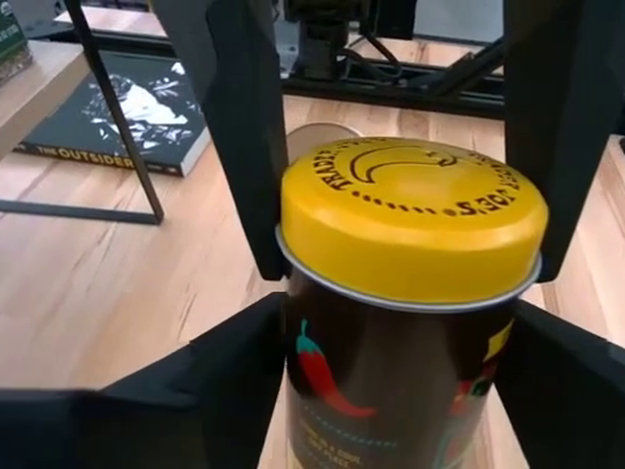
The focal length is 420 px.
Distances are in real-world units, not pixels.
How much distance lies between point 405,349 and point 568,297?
302 millimetres

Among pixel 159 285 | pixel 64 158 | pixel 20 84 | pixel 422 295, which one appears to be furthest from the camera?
pixel 64 158

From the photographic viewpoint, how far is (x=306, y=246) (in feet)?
0.217

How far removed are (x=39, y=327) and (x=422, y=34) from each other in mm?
2494

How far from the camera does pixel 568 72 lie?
0.219 feet

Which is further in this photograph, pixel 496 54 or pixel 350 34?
pixel 350 34

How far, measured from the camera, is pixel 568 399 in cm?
6.6

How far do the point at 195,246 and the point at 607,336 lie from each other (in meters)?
0.315

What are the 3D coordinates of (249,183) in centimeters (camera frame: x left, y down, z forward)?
(1.1, -0.9, 8.0)

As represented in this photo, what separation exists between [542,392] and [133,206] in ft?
1.184

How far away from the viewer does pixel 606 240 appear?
1.131 ft

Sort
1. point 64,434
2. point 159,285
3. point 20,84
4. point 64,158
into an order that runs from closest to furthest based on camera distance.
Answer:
point 64,434, point 20,84, point 159,285, point 64,158

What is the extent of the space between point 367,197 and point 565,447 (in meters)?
0.055

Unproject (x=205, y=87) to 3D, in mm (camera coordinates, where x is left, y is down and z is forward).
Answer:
(18, -25, 75)

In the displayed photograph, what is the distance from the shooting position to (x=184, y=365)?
0.224ft

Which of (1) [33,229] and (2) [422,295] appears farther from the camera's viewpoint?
(1) [33,229]

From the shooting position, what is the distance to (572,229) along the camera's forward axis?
0.247ft

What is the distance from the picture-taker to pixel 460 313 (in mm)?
62

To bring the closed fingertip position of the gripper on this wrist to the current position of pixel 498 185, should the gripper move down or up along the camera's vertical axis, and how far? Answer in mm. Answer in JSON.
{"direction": "up", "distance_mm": 29}

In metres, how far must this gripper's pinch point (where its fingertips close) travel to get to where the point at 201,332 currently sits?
0.212

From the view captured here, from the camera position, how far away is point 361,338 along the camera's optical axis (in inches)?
2.65

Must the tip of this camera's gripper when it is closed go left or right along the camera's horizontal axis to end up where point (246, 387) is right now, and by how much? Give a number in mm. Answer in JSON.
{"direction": "left", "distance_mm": 31}

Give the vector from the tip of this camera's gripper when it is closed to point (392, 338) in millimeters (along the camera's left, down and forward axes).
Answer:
(7, -4, -43)

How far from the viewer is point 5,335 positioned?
292 millimetres

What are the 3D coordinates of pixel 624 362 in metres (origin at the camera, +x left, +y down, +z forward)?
(-0.050, 0.020, 0.063)

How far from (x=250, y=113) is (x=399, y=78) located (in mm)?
458

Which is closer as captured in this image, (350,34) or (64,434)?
(64,434)
